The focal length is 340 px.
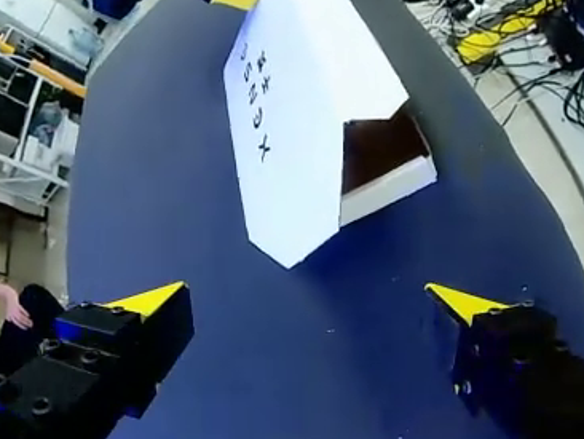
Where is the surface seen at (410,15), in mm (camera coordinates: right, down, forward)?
(113, -191, 262)

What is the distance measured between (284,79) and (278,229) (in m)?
0.097

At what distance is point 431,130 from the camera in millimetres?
236

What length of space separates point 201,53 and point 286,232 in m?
0.354

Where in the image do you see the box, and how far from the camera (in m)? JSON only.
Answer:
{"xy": [305, 112], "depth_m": 0.180}

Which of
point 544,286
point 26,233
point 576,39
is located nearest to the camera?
point 544,286

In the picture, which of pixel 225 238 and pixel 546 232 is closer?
pixel 546 232

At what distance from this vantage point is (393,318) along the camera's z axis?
0.226 metres

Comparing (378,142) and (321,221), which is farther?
(378,142)

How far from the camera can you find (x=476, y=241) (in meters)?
0.205

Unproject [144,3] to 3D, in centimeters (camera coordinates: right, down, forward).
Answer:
(-162.4, -221.5, 279.3)

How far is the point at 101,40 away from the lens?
3197 millimetres

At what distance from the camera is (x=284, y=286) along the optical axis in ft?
0.918

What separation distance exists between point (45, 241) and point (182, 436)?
133.92 inches

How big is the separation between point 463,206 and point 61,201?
3361 mm

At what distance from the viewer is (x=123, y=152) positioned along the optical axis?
1.620 ft

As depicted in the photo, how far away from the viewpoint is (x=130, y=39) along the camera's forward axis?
0.640m

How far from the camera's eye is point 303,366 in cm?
25.4
